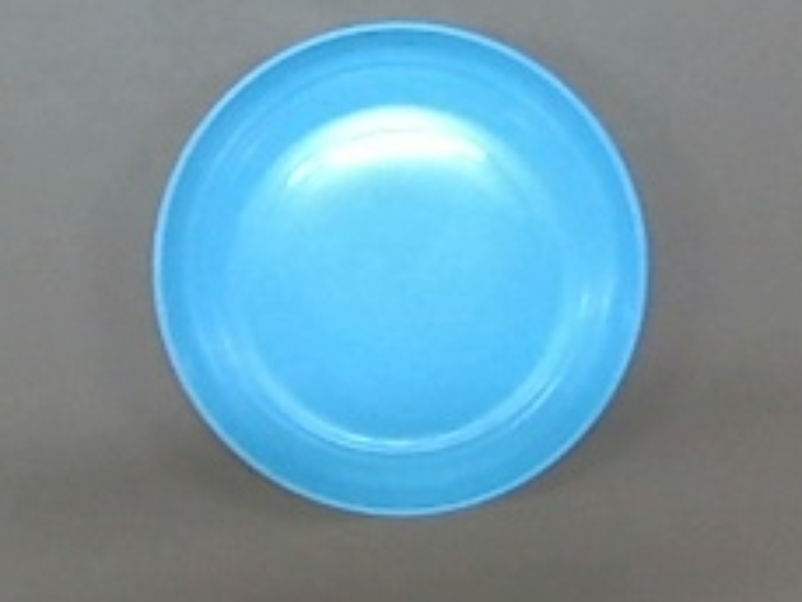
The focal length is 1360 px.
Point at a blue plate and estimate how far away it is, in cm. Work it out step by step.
Position in the image: (401, 267)
Opposite edges: (164, 191), (636, 348)
Span in pixels = sqrt((636 - 164)^2 + (348 - 191)^2) = 497 px
Real span: about 20.1 cm
Depth = focal length * real span / span in pixels = 1360 * 20.1 / 497 = 55.0 cm
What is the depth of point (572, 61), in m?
0.559
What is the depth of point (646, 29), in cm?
55.7
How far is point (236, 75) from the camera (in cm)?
55.3
